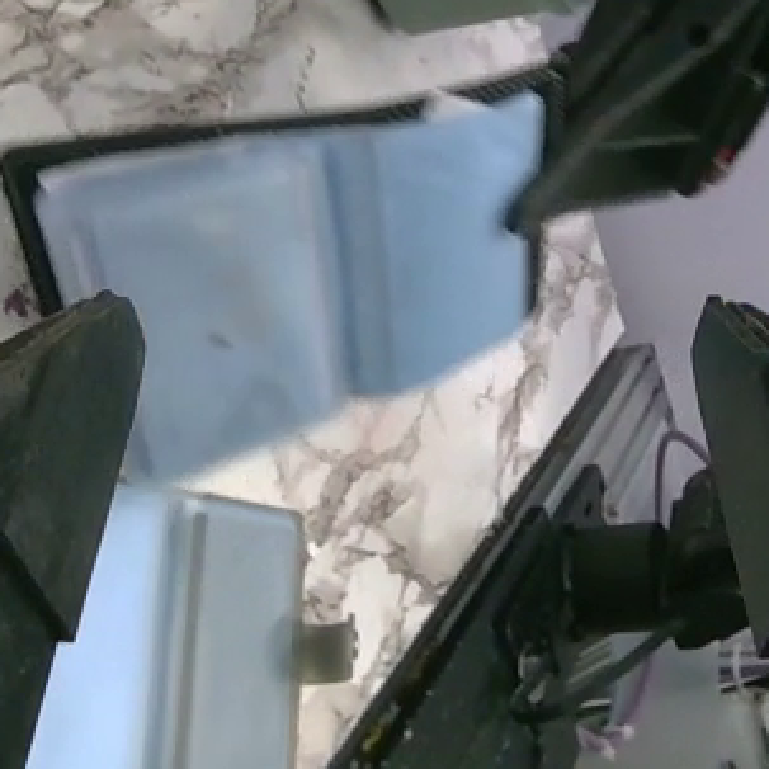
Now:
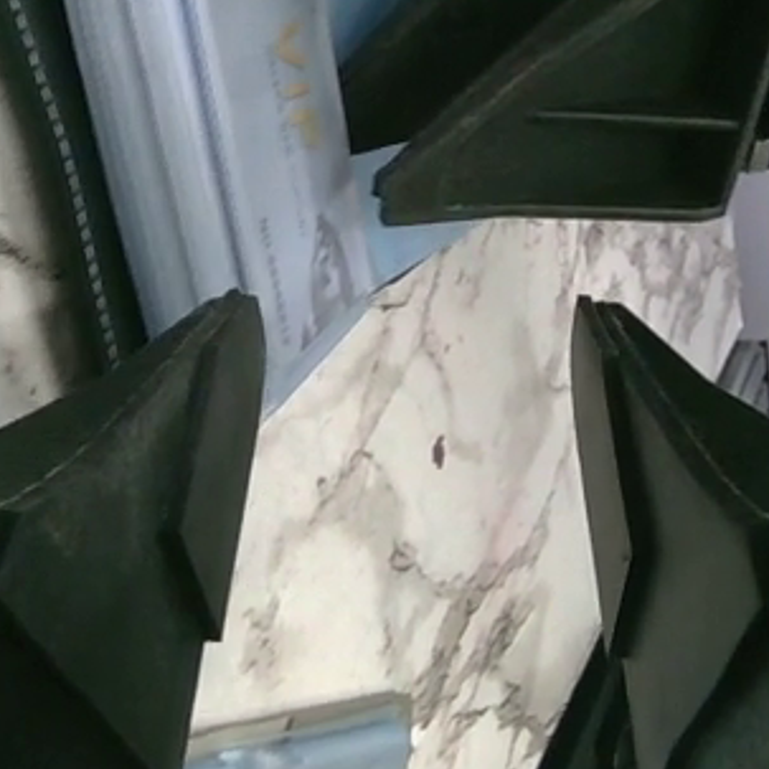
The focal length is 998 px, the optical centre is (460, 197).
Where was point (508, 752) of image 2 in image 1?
[400, 592]
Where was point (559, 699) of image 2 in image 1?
[447, 571]
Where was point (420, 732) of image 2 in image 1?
[315, 547]
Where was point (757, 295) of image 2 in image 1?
[635, 302]
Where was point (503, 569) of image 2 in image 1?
[379, 458]
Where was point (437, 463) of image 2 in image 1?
hidden
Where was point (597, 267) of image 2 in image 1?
hidden
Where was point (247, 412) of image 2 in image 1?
on the gripper
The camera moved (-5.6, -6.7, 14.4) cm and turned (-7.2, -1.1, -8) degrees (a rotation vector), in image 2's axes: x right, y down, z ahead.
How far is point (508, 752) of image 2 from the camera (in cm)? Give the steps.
In image 1: (400, 592)
Lens distortion: small
Corrected for the turn = (400, 592) rotated by (7.2, 1.1, 8) degrees = (378, 443)
Parallax in y = 443 - 752 = -309 px
Pixels from centre = 443 - 197 = 246 px
Depth = (focal length * move down - pixels from centre * move ahead) / parallax = (998 * (-6.7) - 246 * 14.4) / (-309) = (-6686.6 - 3542.4) / (-309) = -10229 / (-309) = 33.1 cm
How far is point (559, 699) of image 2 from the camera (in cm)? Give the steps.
In image 1: (447, 571)
Lens distortion: small
Corrected for the turn = (447, 571) rotated by (7.2, 1.1, 8) degrees = (425, 430)
Parallax in y = 430 - 699 = -269 px
Pixels from centre = 430 - 197 = 233 px
Depth = (focal length * move down - pixels from centre * move ahead) / parallax = (998 * (-6.7) - 233 * 14.4) / (-269) = (-6686.6 - 3355.2) / (-269) = -10041.8 / (-269) = 37.3 cm
